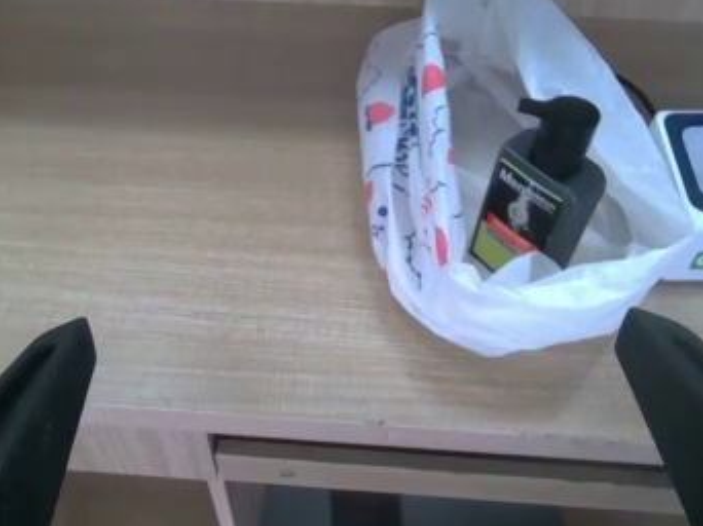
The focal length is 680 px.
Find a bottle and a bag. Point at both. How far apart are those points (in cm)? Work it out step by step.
Bottle: pixel (547, 185), depth: about 38.6 cm
Bag: pixel (492, 48), depth: about 52.7 cm
Gap in the image plane: about 14.6 cm
Depth gap = 52.7 - 38.6 = 14.1 cm
Distance = sqrt(gap in the image plane^2 + depth gap^2) = sqrt(14.6^2 + 14.1^2) = 20.3 cm
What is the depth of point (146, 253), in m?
0.471
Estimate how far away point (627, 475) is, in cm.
46.3
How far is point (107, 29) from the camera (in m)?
0.616
